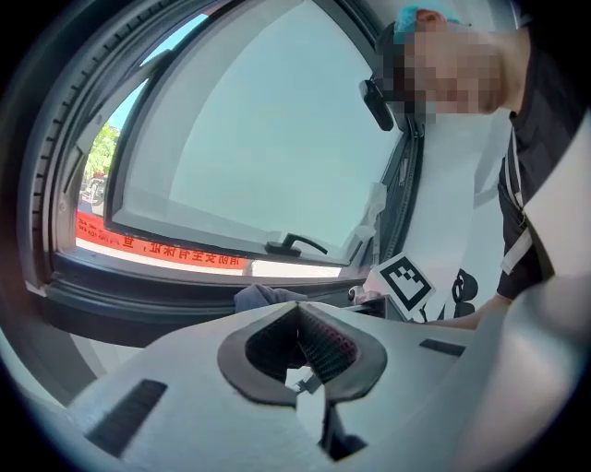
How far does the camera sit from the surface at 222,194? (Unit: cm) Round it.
The range from the camera to the surface at 222,194 is 26 cm.
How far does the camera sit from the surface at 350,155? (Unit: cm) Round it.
The range from the camera to the surface at 350,155 is 42 cm.
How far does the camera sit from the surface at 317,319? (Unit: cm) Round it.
The range from the camera to the surface at 317,319 is 8 cm.
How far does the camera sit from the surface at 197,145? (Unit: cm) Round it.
The range from the camera to the surface at 197,145 is 20 cm.
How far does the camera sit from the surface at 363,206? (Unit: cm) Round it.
The range from the camera to the surface at 363,206 is 58 cm.
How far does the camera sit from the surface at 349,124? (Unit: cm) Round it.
The range from the camera to the surface at 349,124 is 36 cm.
